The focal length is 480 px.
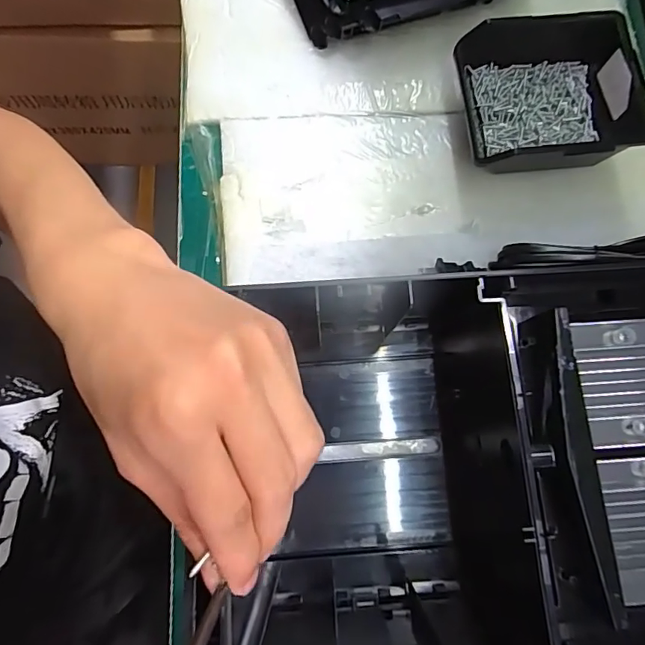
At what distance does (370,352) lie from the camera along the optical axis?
1.208 ft

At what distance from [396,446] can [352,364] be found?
68 mm

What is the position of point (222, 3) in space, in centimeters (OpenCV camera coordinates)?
(-9.6, -30.8, 43.8)

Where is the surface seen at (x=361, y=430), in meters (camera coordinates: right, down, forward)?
(0.030, 0.079, 0.363)

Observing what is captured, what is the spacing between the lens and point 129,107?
955mm

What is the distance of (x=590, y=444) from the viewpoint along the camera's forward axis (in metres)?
0.25

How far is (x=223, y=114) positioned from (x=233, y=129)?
1.7 cm

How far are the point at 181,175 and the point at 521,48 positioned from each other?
31.3 cm

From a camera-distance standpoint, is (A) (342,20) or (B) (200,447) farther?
(A) (342,20)

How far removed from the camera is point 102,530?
1.277ft

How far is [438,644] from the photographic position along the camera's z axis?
0.31m

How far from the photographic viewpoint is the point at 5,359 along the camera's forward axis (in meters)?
0.29

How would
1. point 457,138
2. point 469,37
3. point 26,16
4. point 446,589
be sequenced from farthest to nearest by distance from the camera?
point 26,16 > point 457,138 > point 469,37 > point 446,589

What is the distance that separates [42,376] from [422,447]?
267mm

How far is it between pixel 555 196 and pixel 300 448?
334 mm

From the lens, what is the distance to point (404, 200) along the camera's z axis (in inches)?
15.68

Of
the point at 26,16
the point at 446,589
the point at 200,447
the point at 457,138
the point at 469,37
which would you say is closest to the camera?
the point at 200,447

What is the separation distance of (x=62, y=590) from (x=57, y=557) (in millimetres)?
23

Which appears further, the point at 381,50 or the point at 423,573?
the point at 381,50

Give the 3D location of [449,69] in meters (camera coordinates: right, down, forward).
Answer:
(0.117, -0.233, 0.419)

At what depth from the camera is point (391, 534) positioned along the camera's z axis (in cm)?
34.9

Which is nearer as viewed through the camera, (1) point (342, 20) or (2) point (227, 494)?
(2) point (227, 494)

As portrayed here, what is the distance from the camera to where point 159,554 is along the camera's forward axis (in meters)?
0.41
